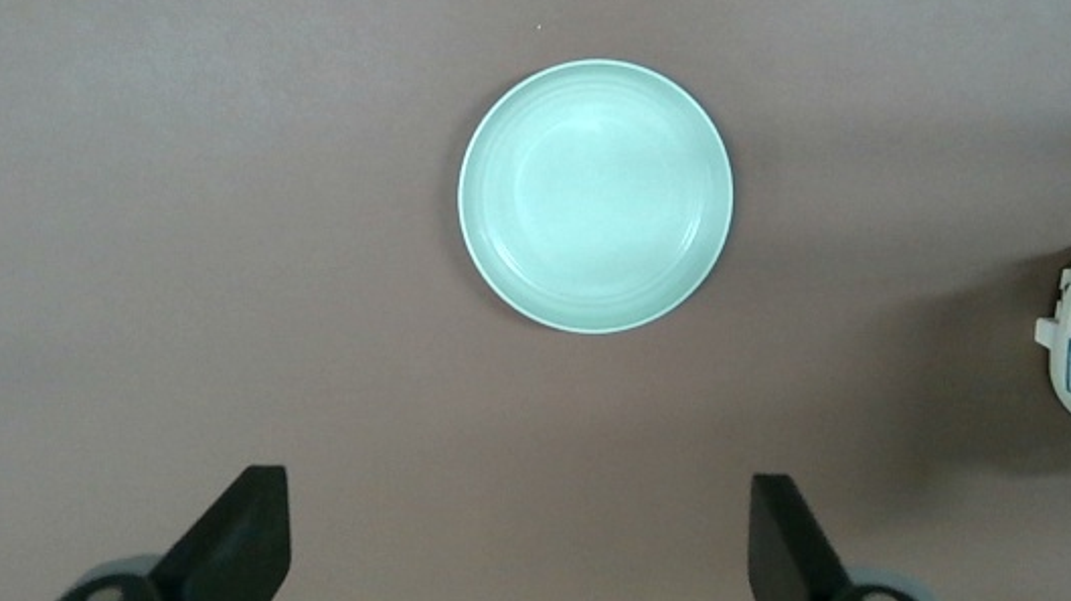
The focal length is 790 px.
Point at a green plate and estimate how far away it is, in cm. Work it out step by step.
Location: (596, 183)
Edges: (460, 197), (731, 197)
Size in pixels = 731 - 460 = 271 px
True size: about 18.4 cm
Depth = focal length * true size / size in pixels = 790 * 18.4 / 271 = 53.6 cm
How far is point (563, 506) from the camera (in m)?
0.590
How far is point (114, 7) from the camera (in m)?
0.524
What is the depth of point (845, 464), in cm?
58.5
